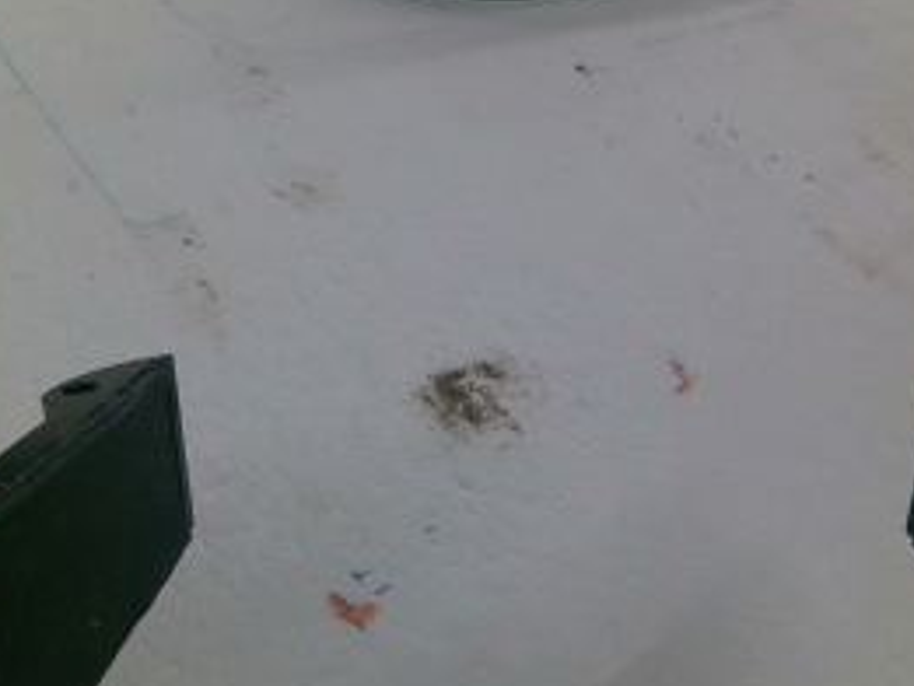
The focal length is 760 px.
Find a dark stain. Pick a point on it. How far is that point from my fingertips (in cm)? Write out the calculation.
Where the fingertips would meet: pixel (537, 396), depth ≈ 11.4 cm
Dark stain: pixel (460, 393), depth ≈ 17.0 cm
Ahead = object depth − fingertip depth = 17.0 − 11.4 = 5.6 cm
Right of the fingertips ≈ -1.2 cm
Down from the fingertips ≈ 0.3 cm
Straight-line distance = √(ahead² + right² + down²) = √(5.6² + (-1.2)² + 0.3²) = 5.7 cm
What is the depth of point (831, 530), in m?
0.171
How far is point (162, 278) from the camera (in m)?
0.170
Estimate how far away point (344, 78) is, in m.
0.235
